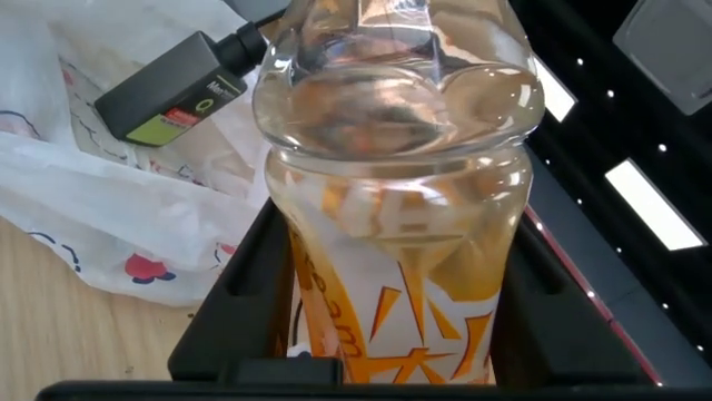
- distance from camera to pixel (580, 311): 0.07m
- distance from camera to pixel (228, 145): 0.39m
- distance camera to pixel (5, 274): 0.14m
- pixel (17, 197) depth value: 0.15m
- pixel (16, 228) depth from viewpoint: 0.16m
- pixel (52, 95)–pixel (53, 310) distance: 0.14m
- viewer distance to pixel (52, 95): 0.22m
